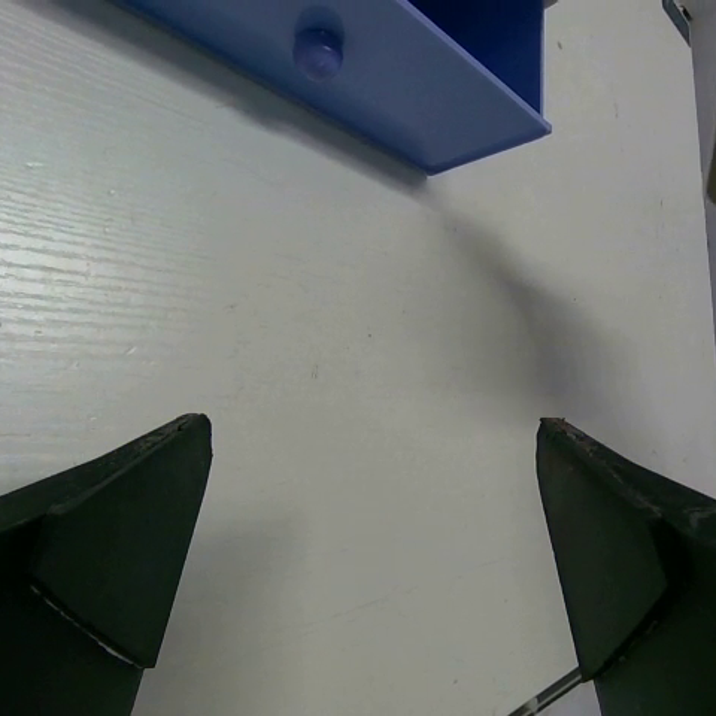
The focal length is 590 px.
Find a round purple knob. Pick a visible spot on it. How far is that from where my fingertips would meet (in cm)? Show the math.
Where the fingertips would meet: pixel (370, 429), depth ~ 14.9 cm
Round purple knob: pixel (318, 48), depth ~ 21.9 cm
Ahead = object depth - fingertip depth = 21.9 - 14.9 = 7.0 cm
Right of the fingertips ~ -2.2 cm
Down from the fingertips ~ -13.5 cm
Total distance = sqrt(ahead**2 + right**2 + down**2) = sqrt(7.0**2 + (-2.2)**2 + (-13.5)**2) = 15.4 cm
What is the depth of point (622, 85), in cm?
57.1
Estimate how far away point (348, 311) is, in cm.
28.0
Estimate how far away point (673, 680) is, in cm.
7.7
